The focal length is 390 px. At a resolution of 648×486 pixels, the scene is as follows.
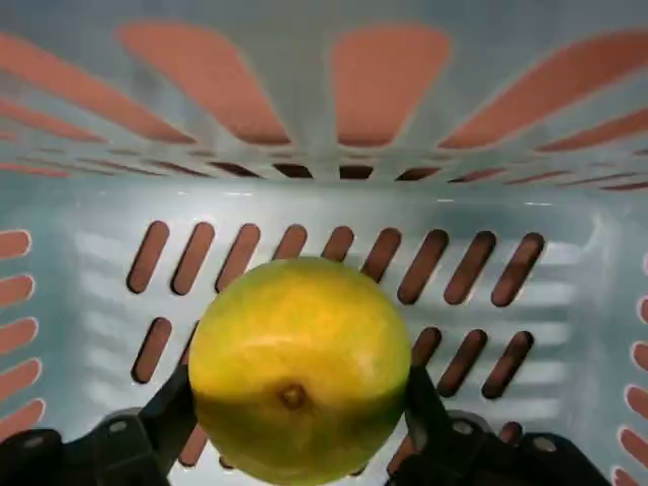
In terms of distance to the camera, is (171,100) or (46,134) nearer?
(171,100)

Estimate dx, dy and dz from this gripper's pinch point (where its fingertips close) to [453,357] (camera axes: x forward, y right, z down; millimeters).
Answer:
(33, 70, 2)

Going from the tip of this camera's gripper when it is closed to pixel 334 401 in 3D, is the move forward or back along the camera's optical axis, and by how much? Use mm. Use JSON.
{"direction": "back", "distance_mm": 40}

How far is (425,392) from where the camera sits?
11.9cm

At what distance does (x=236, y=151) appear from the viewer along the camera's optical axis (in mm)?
94

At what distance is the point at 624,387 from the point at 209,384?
0.171 meters

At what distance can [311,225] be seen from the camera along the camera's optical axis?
182mm

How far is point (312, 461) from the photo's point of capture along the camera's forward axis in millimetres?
120

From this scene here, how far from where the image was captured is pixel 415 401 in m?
0.121

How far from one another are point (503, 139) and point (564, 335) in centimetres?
15.1

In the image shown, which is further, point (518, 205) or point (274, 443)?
point (518, 205)

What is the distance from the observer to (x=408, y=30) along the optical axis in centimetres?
3.3

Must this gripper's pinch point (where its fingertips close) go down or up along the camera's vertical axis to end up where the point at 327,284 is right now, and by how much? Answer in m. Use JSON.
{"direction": "up", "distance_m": 0.039}

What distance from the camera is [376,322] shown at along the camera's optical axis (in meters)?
0.125

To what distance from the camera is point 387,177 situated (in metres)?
0.143

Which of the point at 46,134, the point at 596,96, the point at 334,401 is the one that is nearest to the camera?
the point at 596,96

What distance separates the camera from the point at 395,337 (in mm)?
128

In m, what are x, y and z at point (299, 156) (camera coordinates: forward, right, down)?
(0.100, -0.007, -0.024)

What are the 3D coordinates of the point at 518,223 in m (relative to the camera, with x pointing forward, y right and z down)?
(0.178, 0.088, -0.012)

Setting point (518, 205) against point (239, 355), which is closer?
point (239, 355)

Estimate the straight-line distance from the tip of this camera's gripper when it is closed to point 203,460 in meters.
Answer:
0.095

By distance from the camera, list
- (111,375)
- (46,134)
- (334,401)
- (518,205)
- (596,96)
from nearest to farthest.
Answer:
(596,96) → (46,134) → (334,401) → (518,205) → (111,375)

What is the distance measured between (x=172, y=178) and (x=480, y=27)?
0.548 feet

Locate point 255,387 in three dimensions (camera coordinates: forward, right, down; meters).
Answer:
(0.117, -0.021, 0.041)

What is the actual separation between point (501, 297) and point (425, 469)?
125mm

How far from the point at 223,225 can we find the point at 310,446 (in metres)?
0.105

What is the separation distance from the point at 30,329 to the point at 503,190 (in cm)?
21.6
